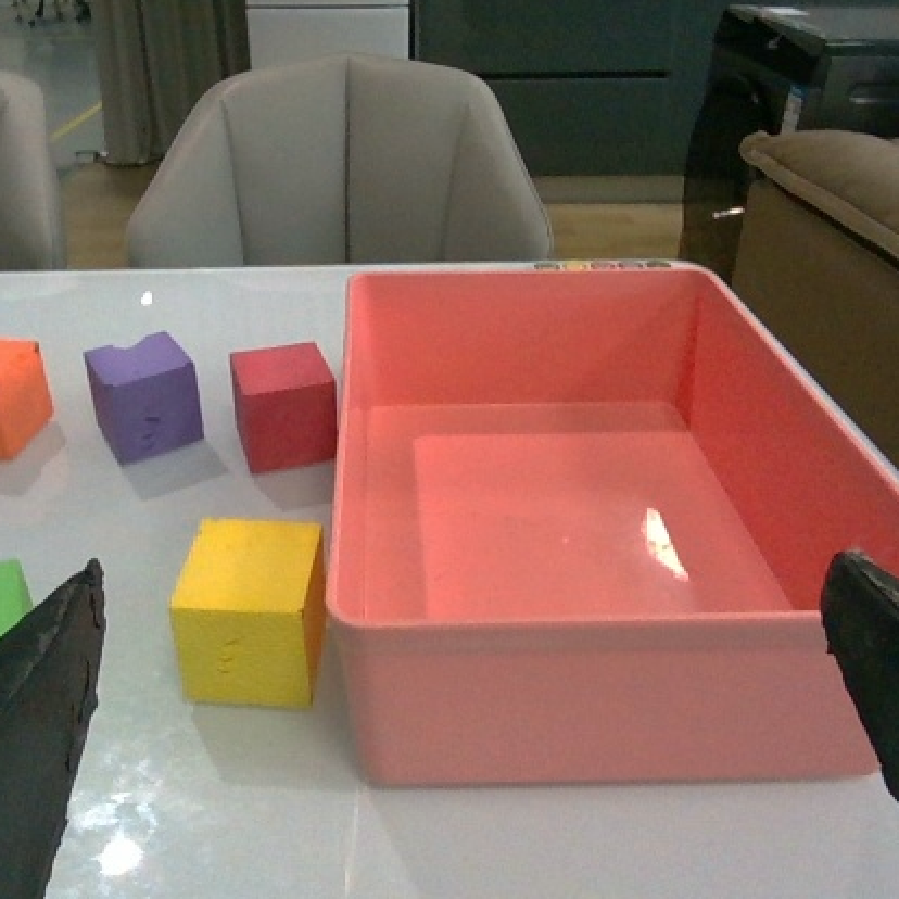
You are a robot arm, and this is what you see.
Question: Point to a yellow cube. Answer "unknown" if you can't see it.
Answer: (248, 609)

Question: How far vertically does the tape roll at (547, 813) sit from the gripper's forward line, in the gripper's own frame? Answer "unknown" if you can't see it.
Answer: unknown

Question: Locate a red bin with one point. Answer "unknown" if you can't see it.
Answer: (617, 693)

